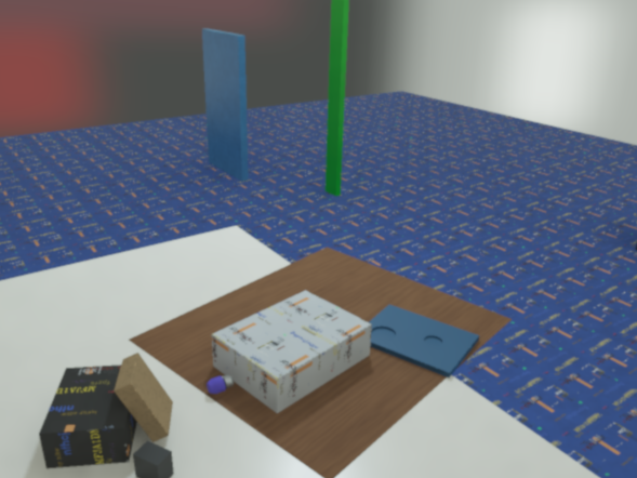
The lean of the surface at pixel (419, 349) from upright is 90°.
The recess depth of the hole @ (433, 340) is 3 millimetres.
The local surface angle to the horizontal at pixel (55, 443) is 90°.
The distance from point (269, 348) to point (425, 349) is 249 millimetres.
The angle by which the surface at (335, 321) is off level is 0°.
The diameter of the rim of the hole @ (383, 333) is 40 millimetres.
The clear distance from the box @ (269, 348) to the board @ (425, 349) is 13 millimetres.
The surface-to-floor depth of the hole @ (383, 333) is 4 millimetres.
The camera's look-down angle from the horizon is 24°.
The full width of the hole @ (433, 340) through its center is 29 millimetres.
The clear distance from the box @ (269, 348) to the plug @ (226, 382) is 7 millimetres.
